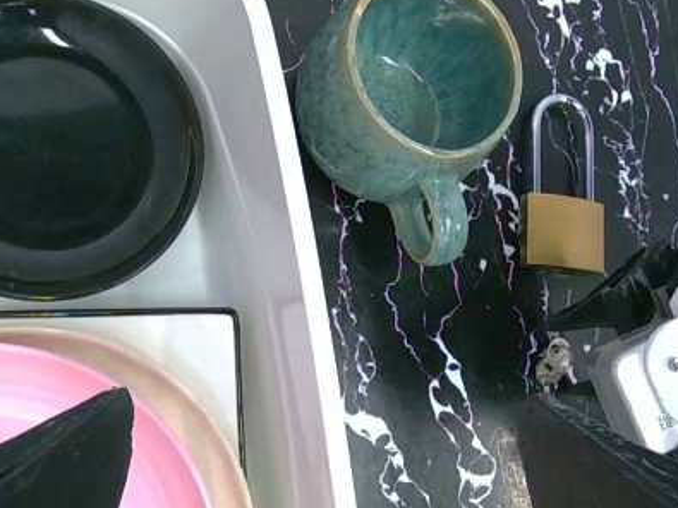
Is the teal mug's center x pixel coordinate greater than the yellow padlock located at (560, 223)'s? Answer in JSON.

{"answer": "no"}

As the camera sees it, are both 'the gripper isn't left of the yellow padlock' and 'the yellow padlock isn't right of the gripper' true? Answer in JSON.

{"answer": "no"}

